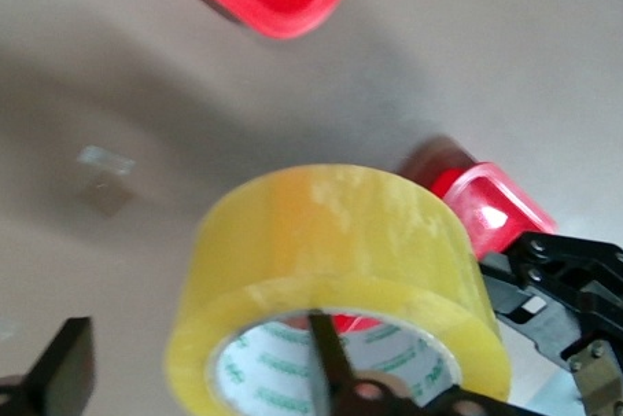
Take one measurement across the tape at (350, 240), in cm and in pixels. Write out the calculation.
True size: about 10.2 cm
Edge pixels: (167, 346), (476, 262)
Size in pixels = sqrt((476 - 167)^2 + (346 - 262)^2) = 320 px
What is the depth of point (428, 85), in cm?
44.0
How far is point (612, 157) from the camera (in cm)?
69.0
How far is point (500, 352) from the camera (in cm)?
15.4
